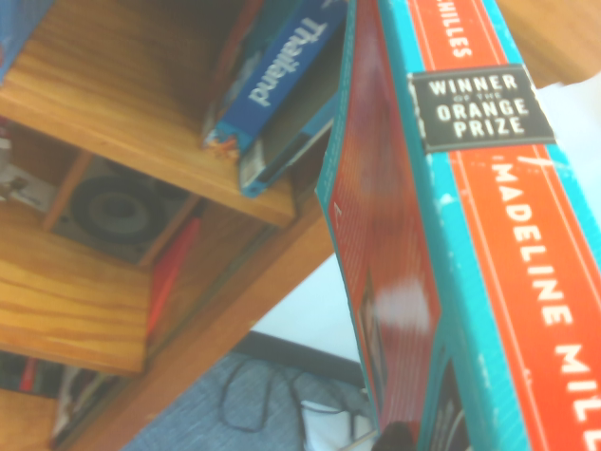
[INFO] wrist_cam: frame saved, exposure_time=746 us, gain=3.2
Give me the range from the camera to the blue book located at 277,65. Tell me briefly.
Estimated at 423 millimetres.
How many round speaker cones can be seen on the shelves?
There is one speaker cone visible.
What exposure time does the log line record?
746 us
What is the distance between the camera and the surface at 39,65? Tell me briefly.
Roughly 424 millimetres.
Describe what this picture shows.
A paperback with its spine towards the camera is held up close in front of wooden shelves holding a few other books and a speaker, with cables on the carpet below.
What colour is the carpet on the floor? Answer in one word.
Blue
